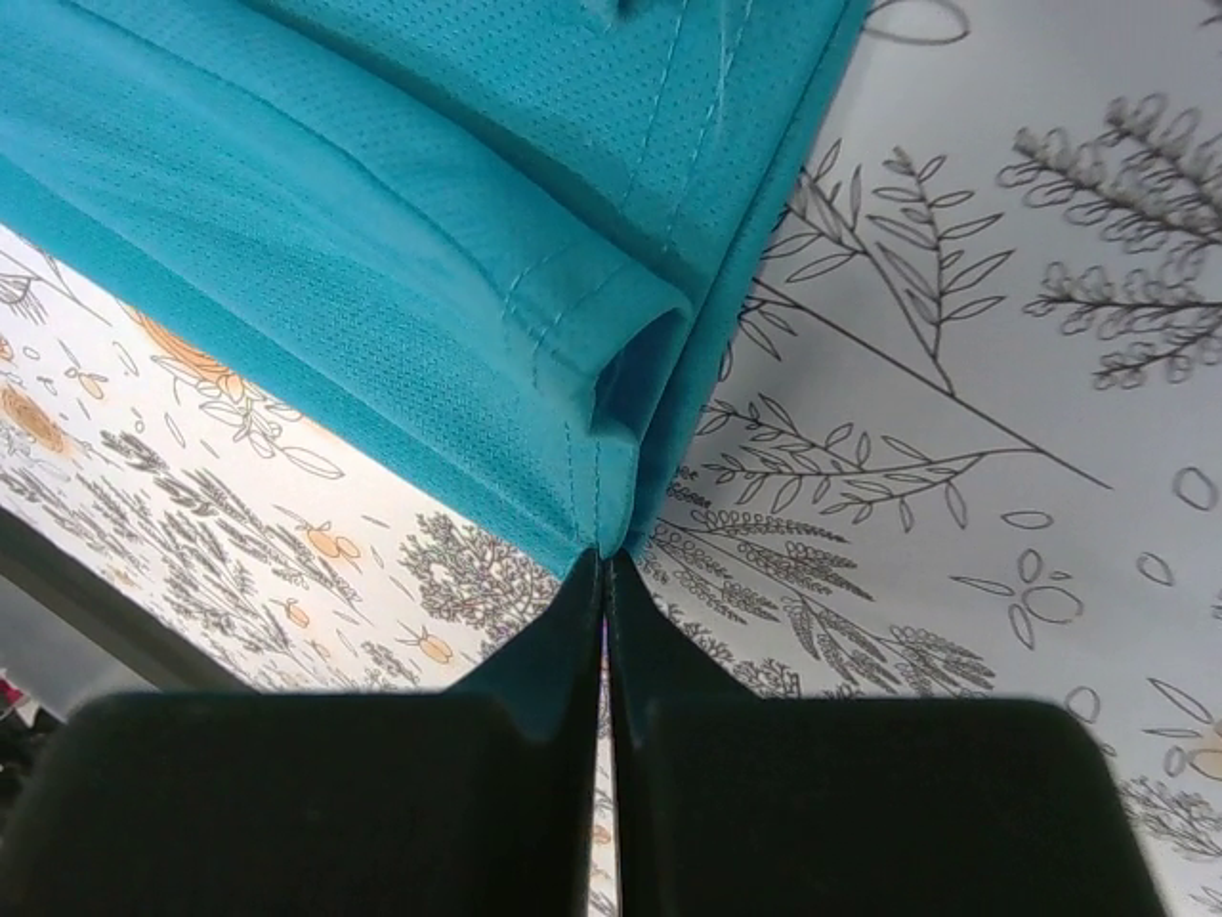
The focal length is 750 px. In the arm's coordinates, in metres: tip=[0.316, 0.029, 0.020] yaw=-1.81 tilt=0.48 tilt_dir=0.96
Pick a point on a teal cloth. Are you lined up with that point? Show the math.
Teal cloth: pixel (468, 228)
Where the gripper would land: (624, 533)
Gap right in the image: about -0.018 m
Gap up in the image: about 0.068 m
Image right, in the arm's axes = (cos(yaw), sin(yaw)) = (cos(-1.81), sin(-1.81)) = (-0.237, -0.972)
Image up, in the arm's axes = (-sin(yaw), cos(yaw)) = (0.972, -0.237)
Move = gap right * image right + gap up * image up = -0.018 * (-0.237, -0.972) + 0.068 * (0.972, -0.237) = (0.070, 0.001) m
Target = tip + move = (0.316, 0.029) + (0.070, 0.001) = (0.386, 0.030) m
Length of the move = sqrt(0.070^2 + 0.001^2) = 0.070 m
Lined up (within 0.02 m)? 0.070 >= 0.02, so no
